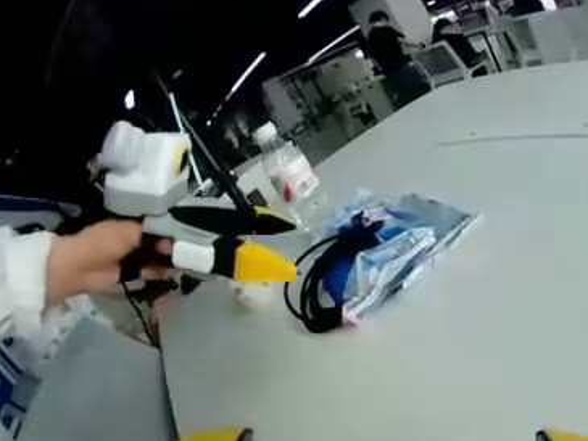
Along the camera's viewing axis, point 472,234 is 27.9 cm out.
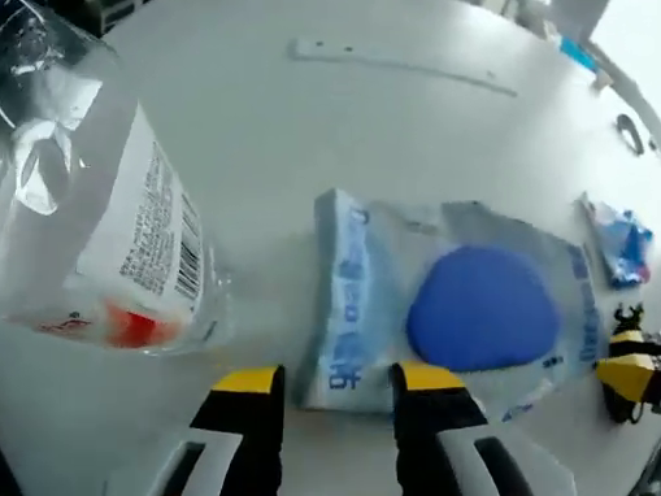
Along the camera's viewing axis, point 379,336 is 12.9 cm out.
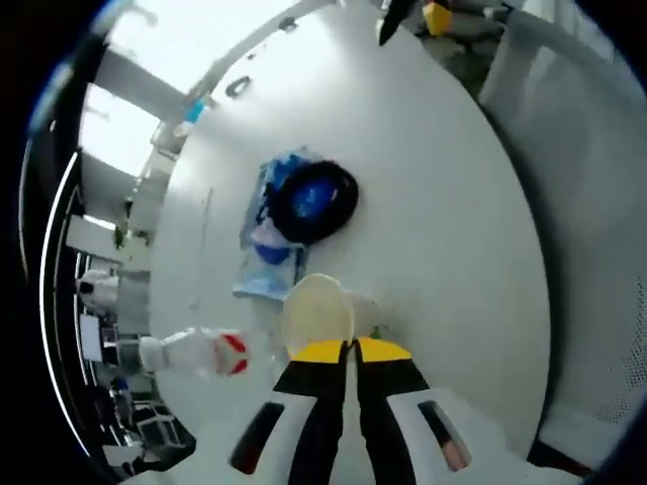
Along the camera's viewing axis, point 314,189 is 26.7 cm out.
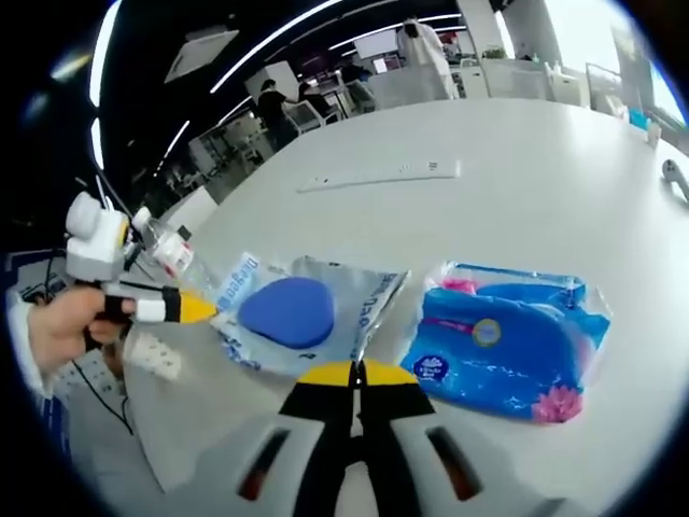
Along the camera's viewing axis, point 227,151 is 442.0 cm out.
